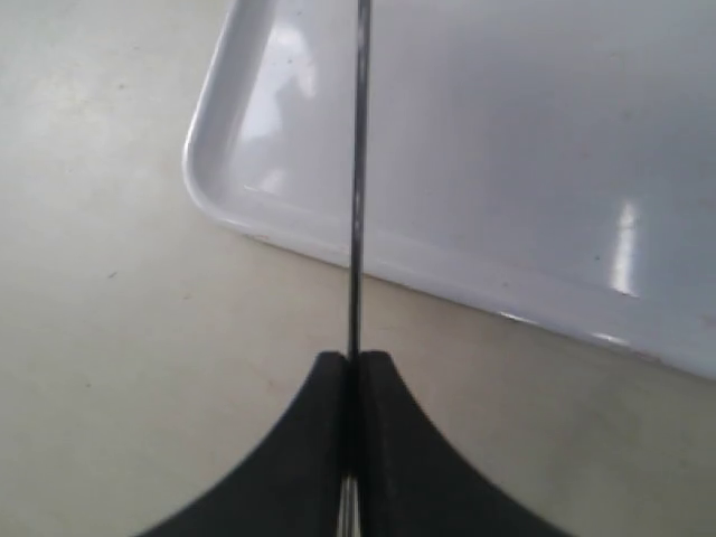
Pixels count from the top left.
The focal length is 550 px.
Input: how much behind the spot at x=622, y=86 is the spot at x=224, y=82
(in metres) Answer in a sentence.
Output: Subtracting the depth of the spot at x=622, y=86 from that of the spot at x=224, y=82 gives 0.042 metres.
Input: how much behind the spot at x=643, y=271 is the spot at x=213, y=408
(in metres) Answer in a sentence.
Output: Subtracting the depth of the spot at x=643, y=271 from that of the spot at x=213, y=408 gives 0.039 metres.
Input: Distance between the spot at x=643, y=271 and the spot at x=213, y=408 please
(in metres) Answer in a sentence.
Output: The Euclidean distance from the spot at x=643, y=271 to the spot at x=213, y=408 measures 0.176 metres.
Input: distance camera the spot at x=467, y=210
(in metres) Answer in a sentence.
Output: Seen from the camera, the spot at x=467, y=210 lies at a depth of 0.212 metres.
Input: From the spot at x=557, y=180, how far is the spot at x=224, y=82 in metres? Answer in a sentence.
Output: The straight-line distance between the spot at x=557, y=180 and the spot at x=224, y=82 is 0.146 metres.
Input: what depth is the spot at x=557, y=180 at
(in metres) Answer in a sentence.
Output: The camera is separated from the spot at x=557, y=180 by 0.205 metres.
